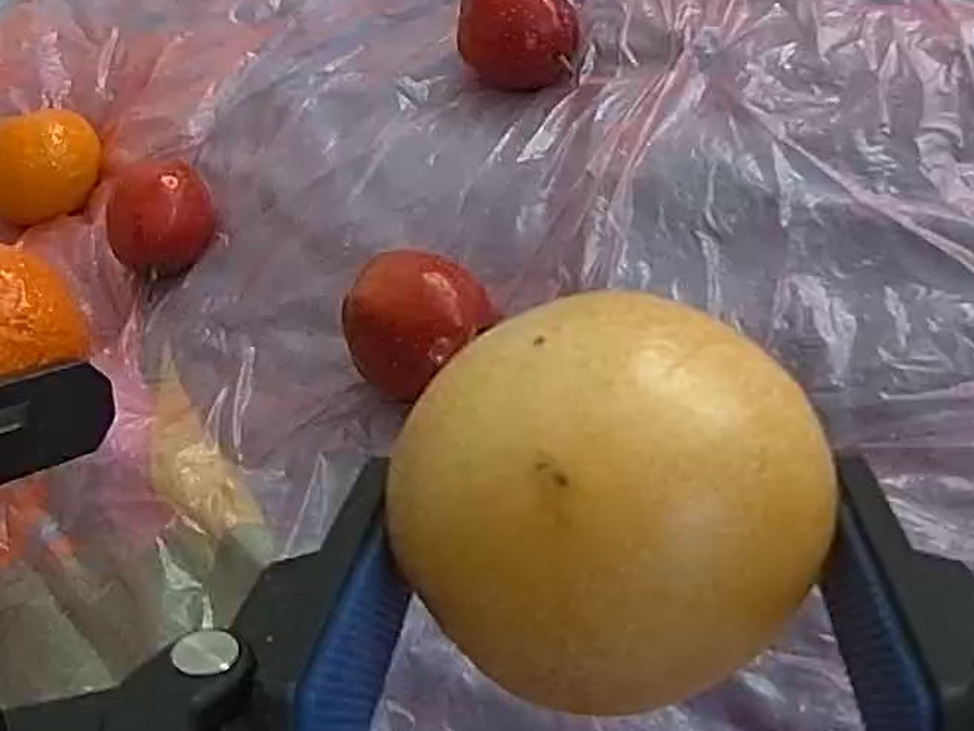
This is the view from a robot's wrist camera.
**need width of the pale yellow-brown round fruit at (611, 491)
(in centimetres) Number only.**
4.7

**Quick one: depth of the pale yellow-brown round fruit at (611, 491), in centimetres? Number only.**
8.5

